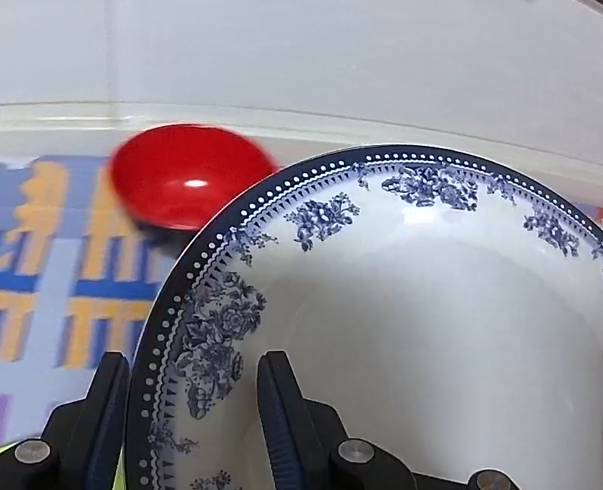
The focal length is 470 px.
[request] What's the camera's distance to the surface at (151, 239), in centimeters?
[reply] roughly 34.2 cm
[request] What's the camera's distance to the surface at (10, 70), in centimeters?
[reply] roughly 31.7 cm
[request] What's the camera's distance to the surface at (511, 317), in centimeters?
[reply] roughly 16.4 cm
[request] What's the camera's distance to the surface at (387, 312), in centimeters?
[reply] roughly 15.2 cm
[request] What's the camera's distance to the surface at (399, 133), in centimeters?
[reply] roughly 44.2 cm
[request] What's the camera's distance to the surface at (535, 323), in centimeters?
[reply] roughly 16.3 cm
